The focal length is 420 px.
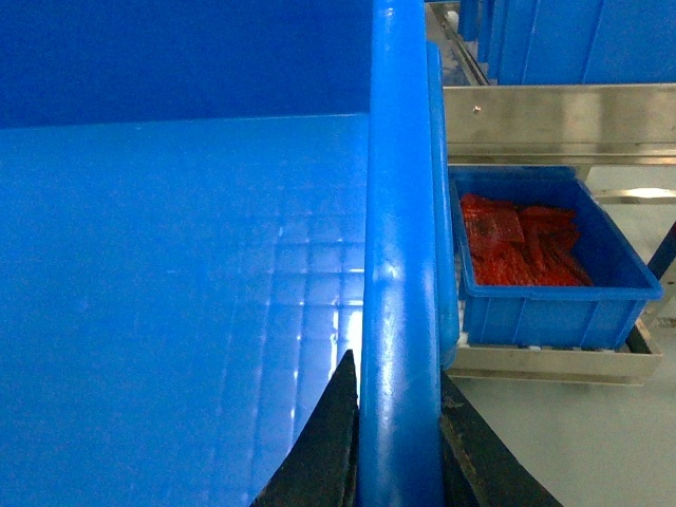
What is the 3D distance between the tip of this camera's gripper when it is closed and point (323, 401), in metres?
0.026

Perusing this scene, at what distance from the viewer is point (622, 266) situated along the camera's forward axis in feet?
3.293

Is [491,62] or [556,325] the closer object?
[491,62]

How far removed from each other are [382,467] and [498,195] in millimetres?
1289

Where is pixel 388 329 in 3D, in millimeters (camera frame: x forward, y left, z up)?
(89, -9, -14)

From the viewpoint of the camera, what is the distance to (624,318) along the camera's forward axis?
0.917 metres

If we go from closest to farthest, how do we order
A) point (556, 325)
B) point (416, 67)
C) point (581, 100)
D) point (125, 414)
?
point (416, 67) → point (125, 414) → point (581, 100) → point (556, 325)

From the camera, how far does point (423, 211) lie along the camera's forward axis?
3.86 inches

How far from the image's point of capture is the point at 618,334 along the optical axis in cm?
95.5

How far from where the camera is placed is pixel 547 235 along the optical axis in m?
1.196

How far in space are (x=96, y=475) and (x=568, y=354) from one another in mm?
954

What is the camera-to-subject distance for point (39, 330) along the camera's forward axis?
27.1cm

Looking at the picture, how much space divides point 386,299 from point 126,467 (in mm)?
212

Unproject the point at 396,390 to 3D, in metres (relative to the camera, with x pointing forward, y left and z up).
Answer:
(0.080, -0.010, -0.024)

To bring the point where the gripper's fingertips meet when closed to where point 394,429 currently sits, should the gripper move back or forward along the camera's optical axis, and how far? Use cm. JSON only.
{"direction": "back", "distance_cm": 2.7}

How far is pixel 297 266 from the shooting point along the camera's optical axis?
0.908 feet

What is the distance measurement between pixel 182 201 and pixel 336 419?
26.2cm

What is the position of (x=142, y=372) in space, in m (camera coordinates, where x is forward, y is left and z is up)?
(0.254, 0.122, -0.066)

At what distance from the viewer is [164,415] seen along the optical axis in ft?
0.789

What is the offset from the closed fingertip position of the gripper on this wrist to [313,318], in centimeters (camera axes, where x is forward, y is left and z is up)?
(15.4, 2.8, -1.1)

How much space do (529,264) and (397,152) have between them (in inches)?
43.09

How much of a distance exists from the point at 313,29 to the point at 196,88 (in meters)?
0.102

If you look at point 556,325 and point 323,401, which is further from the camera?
point 556,325

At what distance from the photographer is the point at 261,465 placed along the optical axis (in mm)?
218

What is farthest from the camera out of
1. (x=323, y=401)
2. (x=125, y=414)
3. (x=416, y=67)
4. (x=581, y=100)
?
(x=581, y=100)

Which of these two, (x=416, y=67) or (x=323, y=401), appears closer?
(x=323, y=401)

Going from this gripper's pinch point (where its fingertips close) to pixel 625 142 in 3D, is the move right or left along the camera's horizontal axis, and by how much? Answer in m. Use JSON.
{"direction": "right", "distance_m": 0.361}
